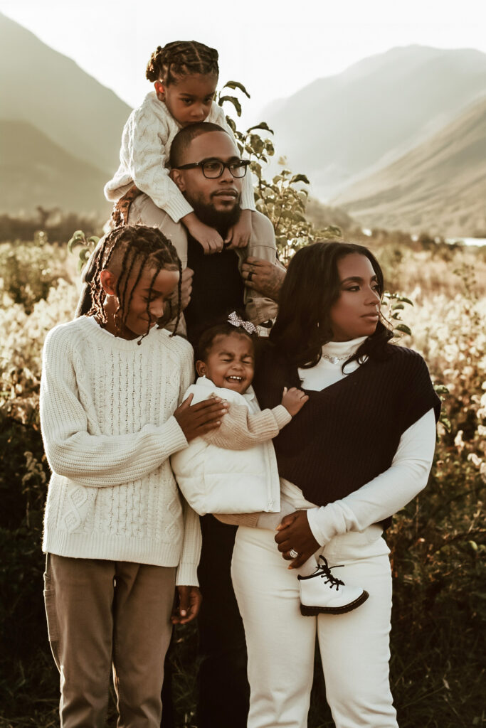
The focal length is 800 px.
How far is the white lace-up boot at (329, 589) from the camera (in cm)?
241.4
